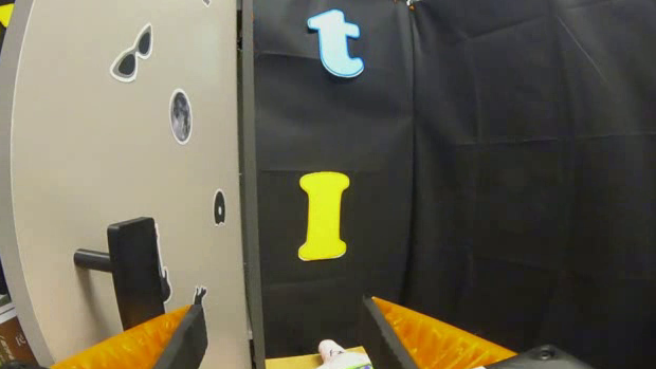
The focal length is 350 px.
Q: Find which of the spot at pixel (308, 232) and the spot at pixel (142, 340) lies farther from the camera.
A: The spot at pixel (308, 232)
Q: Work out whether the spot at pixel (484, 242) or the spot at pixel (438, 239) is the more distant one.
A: The spot at pixel (438, 239)
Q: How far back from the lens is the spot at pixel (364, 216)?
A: 106.2 cm
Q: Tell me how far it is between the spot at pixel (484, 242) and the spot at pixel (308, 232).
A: 50.5 cm
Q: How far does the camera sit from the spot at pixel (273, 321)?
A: 97.3 cm
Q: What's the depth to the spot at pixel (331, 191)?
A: 101.3 cm
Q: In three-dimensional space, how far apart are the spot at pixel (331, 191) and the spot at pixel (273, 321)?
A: 49.6 cm
